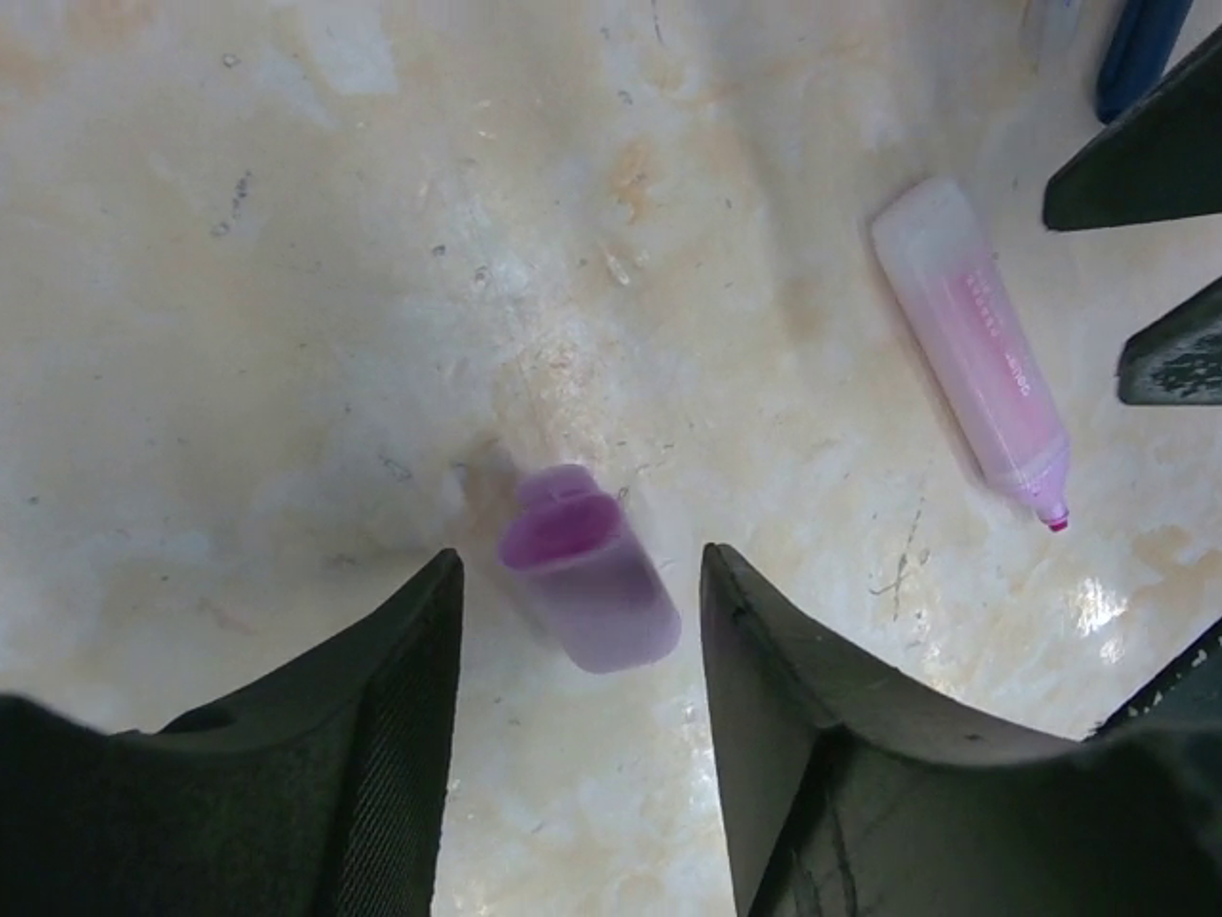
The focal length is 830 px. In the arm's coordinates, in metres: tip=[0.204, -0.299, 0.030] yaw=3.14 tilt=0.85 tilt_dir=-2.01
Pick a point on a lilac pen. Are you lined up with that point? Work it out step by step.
Lilac pen: pixel (571, 553)
Spot straight below the gripper: (588, 565)
Offset right in the image: about -0.004 m
Offset up in the image: about 0.003 m
Image right, in the arm's axes = (cos(yaw), sin(yaw)) = (cos(3.14), sin(3.14)) = (-1.000, 0.002)
Image up, in the arm's axes = (-sin(yaw), cos(yaw)) = (-0.002, -1.000)
Move = offset right * image right + offset up * image up = -0.004 * (-1.000, 0.002) + 0.003 * (-0.002, -1.000) = (0.004, -0.003) m
Goal = tip + move = (0.204, -0.299) + (0.004, -0.003) = (0.208, -0.302) m
Length of the move = sqrt(0.004^2 + (-0.003)^2) = 0.005 m
Lined up (within 0.02 m)? 0.005 < 0.02, so yes
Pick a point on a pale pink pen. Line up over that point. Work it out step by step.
Pale pink pen: pixel (930, 243)
Spot straight below the gripper: (588, 565)
Offset right in the image: about 0.097 m
Offset up in the image: about 0.064 m
Image right, in the arm's axes = (cos(yaw), sin(yaw)) = (cos(3.14), sin(3.14)) = (-1.000, 0.002)
Image up, in the arm's axes = (-sin(yaw), cos(yaw)) = (-0.002, -1.000)
Move = offset right * image right + offset up * image up = 0.097 * (-1.000, 0.002) + 0.064 * (-0.002, -1.000) = (-0.097, -0.064) m
Goal = tip + move = (0.204, -0.299) + (-0.097, -0.064) = (0.107, -0.363) m
Length of the move = sqrt((-0.097)^2 + (-0.064)^2) = 0.116 m
Lined up to begin with (within 0.02 m)? 0.116 >= 0.02, so no
